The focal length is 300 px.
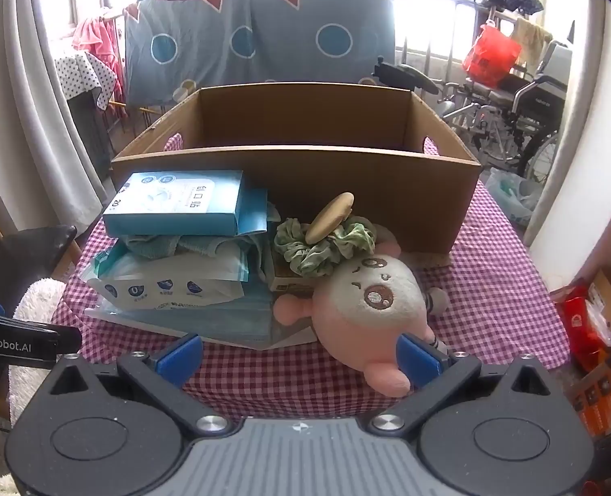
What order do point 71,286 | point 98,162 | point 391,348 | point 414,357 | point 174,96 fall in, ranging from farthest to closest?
point 174,96
point 98,162
point 71,286
point 391,348
point 414,357

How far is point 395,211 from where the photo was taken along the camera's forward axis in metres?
0.28

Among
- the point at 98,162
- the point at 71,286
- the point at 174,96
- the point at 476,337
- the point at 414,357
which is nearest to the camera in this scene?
the point at 414,357

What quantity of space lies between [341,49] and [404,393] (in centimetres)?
179.0

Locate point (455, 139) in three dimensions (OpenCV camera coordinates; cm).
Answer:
(16.6, -12.3, 29.3)

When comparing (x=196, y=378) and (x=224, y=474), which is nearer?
(x=224, y=474)

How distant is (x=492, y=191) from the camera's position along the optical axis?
1.10 meters

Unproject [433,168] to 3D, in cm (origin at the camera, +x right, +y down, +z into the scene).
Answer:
(11.3, -7.2, 24.5)

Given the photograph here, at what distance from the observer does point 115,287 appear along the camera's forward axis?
0.677 ft

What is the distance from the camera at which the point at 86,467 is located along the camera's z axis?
0.03 m

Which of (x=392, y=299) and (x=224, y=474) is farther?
(x=392, y=299)

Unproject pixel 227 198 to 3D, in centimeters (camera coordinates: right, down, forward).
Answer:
(-5.8, -3.7, 21.8)

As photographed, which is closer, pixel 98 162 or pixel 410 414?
pixel 410 414

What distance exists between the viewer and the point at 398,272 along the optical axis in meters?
0.21

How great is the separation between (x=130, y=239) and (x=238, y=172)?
106 millimetres

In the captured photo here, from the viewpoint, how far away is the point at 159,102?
1.70 m

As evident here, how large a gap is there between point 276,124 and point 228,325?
0.37 meters

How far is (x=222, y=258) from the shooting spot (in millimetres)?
213

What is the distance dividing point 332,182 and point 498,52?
4.531 ft

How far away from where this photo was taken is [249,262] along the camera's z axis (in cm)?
24.2

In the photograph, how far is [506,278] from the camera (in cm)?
29.3

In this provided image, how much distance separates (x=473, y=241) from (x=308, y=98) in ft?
1.10

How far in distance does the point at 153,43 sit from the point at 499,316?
213.9cm
